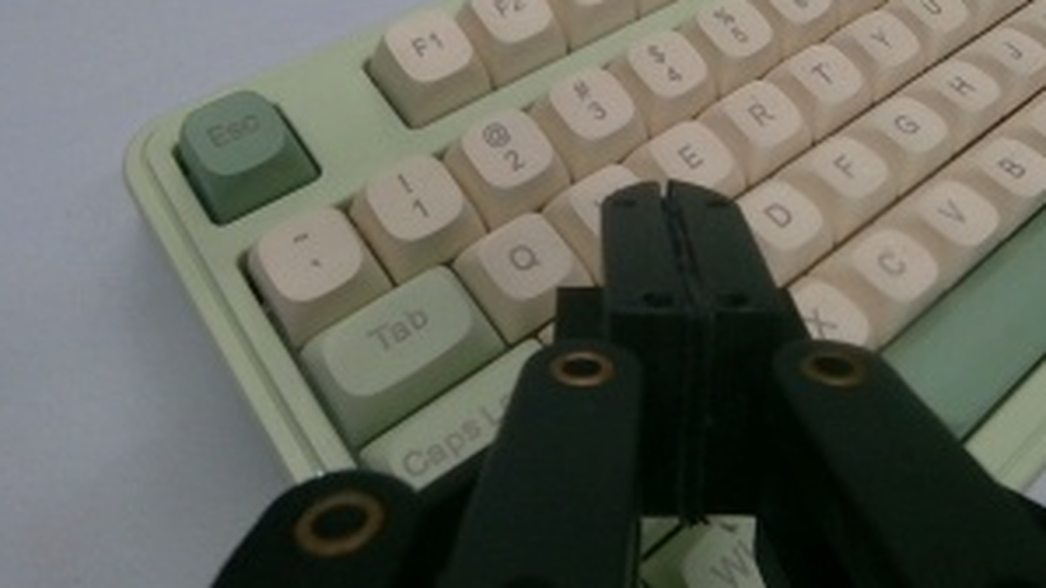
<question>Would turning the camera right swing it toward or away from the keyboard at 956,36?</question>
<answer>toward</answer>
<question>If someone blew on the keyboard at 956,36 from the side facing the middle of the photo, which way would it drift in the image, left or right?</question>
<answer>right</answer>
